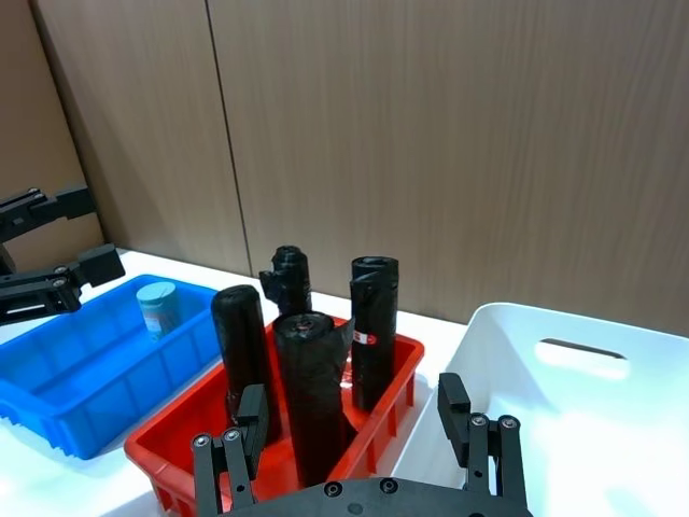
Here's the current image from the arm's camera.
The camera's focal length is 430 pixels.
[request] How far away from the viewer does the surface at x=394, y=45 sit? No need to be exact. Reply in plain English.
[reply] Depth: 49 centimeters.
[request] Let me check the distance from the surface at x=394, y=45 to the surface at x=273, y=295. No need to be exact. Reply in plain English.
[reply] Best guess: 32 centimeters.
[request] Find the depth of the surface at x=70, y=462. No need to be exact. Reply in plain English.
[reply] Estimated at 41 centimeters.
[request] How much more distant from the viewpoint is the surface at x=230, y=16 than the surface at x=632, y=208? No need to be exact. Reply in plain English.
[reply] Around 14 centimeters, I think.
[request] Is the surface at x=560, y=373 less than 20 centimeters from the camera? Answer yes or no.
[reply] No.
[request] Distance from camera to the surface at x=614, y=129: does it exceed 100 centimeters? Answer yes or no.
[reply] No.
